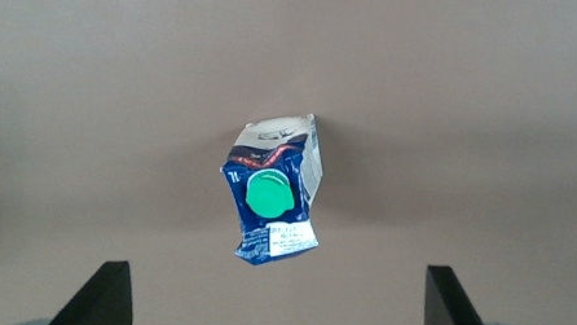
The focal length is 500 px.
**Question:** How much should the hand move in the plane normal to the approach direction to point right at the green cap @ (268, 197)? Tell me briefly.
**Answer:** It's 21 mm left and 34 mm down.

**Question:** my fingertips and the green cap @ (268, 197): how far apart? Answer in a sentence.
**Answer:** From the end effector fingertips to the green cap @ (268, 197) it is 191 mm.

